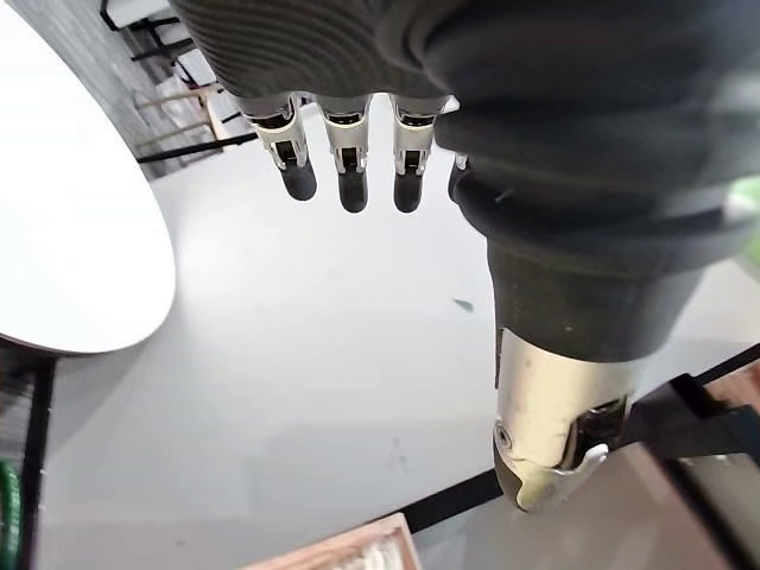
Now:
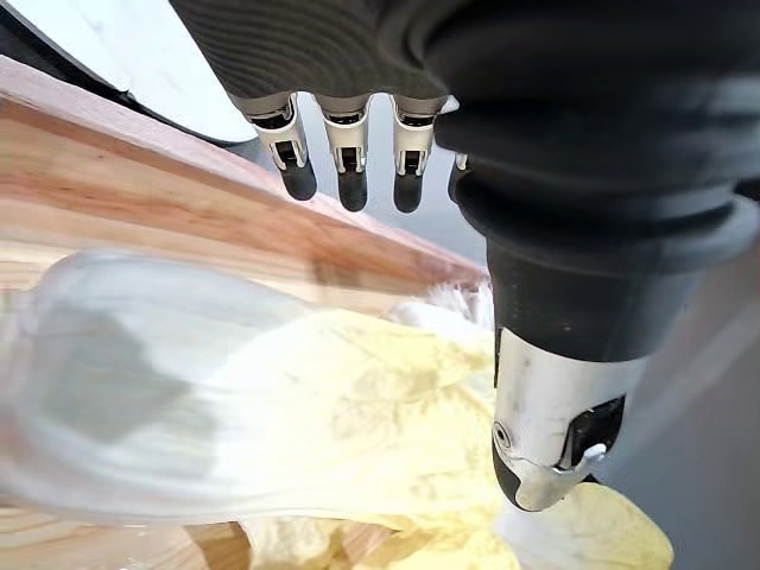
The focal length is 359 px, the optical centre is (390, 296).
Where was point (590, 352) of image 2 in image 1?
on the gripper
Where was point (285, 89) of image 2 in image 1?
on the gripper
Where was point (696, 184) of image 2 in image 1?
on the gripper
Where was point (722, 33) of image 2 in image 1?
on the gripper
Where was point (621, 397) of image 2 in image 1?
on the gripper
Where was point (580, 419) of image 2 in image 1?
on the gripper
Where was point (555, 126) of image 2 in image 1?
on the gripper
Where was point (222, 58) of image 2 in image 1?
on the gripper
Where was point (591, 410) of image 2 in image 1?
on the gripper
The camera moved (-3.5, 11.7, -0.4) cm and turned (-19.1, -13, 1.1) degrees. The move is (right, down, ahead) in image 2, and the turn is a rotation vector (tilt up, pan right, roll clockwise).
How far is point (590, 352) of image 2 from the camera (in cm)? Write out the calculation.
Same point in image 1: it moves with the camera, so can't triangulate
Depth by eye ≈ 7.3 cm
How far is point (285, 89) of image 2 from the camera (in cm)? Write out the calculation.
Same point in image 1: it moves with the camera, so can't triangulate
Depth by eye ≈ 8.5 cm
